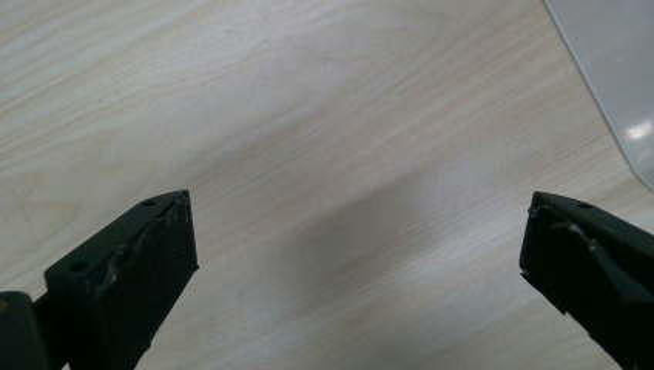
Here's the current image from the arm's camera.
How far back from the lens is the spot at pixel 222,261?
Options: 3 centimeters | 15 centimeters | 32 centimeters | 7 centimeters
15 centimeters
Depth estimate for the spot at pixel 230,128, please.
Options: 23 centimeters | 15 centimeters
15 centimeters
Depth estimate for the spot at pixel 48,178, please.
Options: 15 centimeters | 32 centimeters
15 centimeters
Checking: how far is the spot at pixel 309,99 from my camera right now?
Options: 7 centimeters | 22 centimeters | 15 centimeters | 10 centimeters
15 centimeters
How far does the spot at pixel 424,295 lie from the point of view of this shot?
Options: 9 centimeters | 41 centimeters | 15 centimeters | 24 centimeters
15 centimeters
